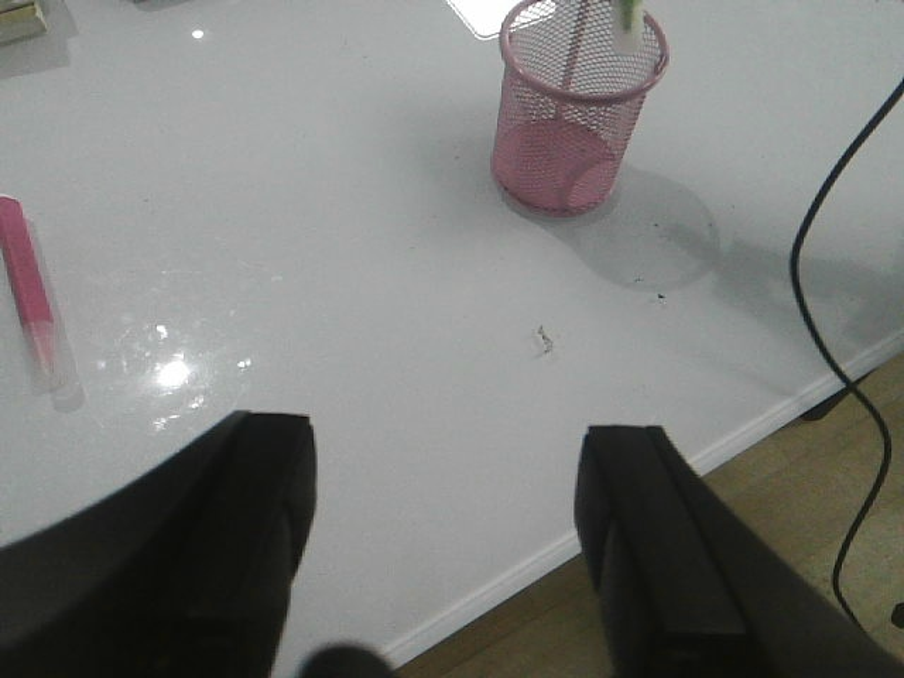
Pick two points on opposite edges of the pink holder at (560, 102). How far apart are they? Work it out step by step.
Real size ≈ 7.7 cm
Edge pixels: (501, 102), (638, 111)
Size in the image = √((638 − 501)² + (111 − 102)²) = 137 px
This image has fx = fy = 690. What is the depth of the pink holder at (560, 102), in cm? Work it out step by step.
Depth = focal length × real size ÷ size in the image = 690 × 7.7 ÷ 137 = 38.8 cm
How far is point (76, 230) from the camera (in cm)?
42.0
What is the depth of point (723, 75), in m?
0.507
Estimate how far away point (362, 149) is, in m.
0.460
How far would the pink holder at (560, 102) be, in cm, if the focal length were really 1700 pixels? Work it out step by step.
Depth = focal length × real size ÷ size in the image = 1700 × 7.7 ÷ 137 = 95.5 cm
